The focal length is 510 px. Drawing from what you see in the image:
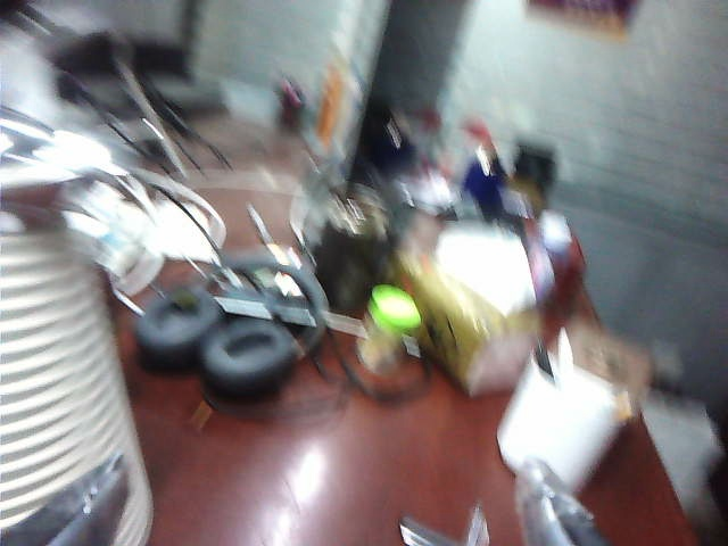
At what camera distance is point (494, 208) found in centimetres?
128.5

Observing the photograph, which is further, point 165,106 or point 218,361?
point 165,106

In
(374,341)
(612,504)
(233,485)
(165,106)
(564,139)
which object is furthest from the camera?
(564,139)

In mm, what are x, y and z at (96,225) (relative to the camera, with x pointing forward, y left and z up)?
(634, 339, 59)

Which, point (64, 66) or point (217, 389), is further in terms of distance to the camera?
point (64, 66)

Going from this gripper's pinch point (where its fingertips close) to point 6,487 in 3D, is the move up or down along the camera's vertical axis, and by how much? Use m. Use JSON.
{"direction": "down", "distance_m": 0.063}

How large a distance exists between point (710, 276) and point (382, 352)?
4.906 feet

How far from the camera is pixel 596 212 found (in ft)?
5.410

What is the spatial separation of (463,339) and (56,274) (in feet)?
1.399

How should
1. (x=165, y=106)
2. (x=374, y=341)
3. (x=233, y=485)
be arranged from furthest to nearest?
(x=165, y=106) > (x=374, y=341) > (x=233, y=485)

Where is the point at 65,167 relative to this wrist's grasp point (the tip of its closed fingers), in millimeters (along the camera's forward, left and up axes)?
(139, 130, 86)

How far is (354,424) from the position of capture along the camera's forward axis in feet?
1.605

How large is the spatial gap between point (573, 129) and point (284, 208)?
3.447 feet

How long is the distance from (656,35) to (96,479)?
1733 mm

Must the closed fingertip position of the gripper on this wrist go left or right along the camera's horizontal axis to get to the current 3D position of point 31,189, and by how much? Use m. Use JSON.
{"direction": "left", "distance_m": 0.139}

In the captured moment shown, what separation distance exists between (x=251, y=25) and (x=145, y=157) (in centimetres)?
83.1

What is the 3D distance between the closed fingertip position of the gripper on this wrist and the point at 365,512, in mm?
345

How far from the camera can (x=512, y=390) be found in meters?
0.605

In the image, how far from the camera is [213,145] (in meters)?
1.189

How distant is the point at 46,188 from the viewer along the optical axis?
22.9 centimetres

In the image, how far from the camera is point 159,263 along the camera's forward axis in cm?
63.5

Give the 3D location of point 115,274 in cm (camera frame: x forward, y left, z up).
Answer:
(57.9, 28.8, 0.0)

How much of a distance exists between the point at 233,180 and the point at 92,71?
0.298 meters

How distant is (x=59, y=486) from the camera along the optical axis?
264 mm

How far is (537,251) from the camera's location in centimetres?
66.1

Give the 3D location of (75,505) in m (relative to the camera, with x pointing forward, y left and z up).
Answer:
(0.080, 0.046, -0.036)
